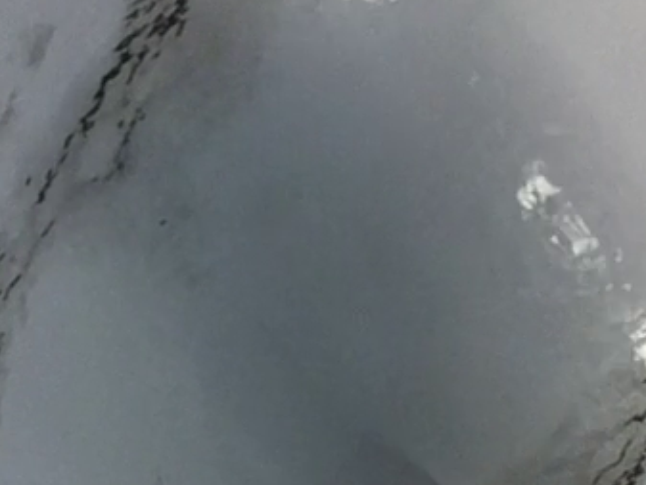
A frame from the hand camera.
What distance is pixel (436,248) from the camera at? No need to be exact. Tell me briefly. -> Roughly 71 mm from the viewpoint.
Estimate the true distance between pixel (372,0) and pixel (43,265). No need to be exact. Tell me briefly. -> They're about 49 mm apart.
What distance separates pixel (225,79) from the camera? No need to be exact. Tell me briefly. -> Around 68 mm.
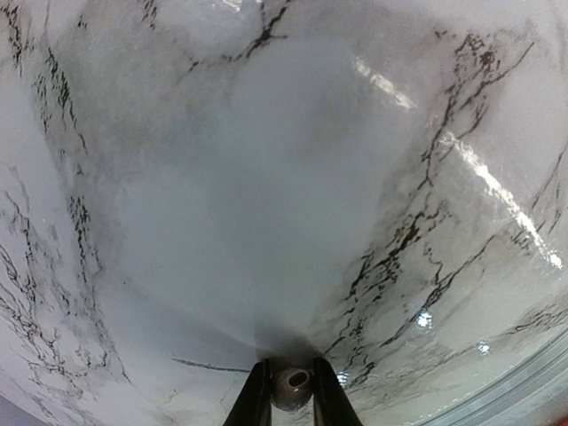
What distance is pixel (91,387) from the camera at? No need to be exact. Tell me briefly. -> Roughly 127 mm from the viewpoint.
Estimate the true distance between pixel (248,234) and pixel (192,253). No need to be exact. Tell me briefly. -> They're about 15 mm apart.
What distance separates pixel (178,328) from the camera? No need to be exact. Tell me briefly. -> Around 85 mm.
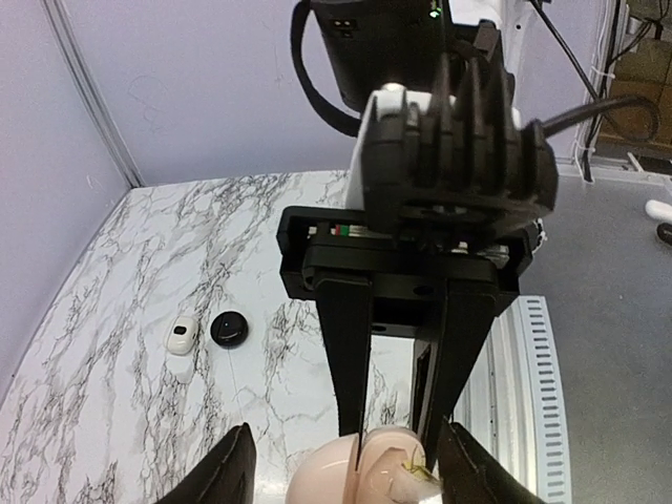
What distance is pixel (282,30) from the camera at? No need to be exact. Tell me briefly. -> Roughly 509 mm from the viewpoint.
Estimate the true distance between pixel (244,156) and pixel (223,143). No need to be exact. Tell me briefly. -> They're about 55 mm apart.
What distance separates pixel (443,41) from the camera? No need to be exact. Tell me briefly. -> Around 124 mm.
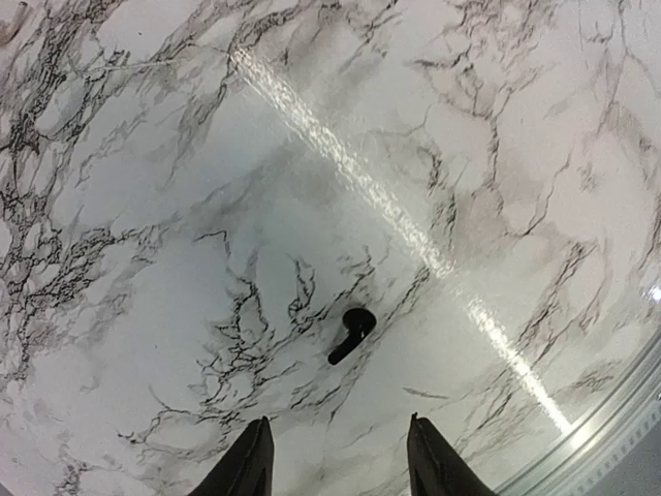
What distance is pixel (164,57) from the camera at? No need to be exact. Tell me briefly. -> Roughly 132 mm from the viewpoint.
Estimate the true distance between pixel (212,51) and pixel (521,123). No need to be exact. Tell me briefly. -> They're about 151 mm apart.
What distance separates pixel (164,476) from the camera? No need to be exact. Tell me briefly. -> Around 185 mm.
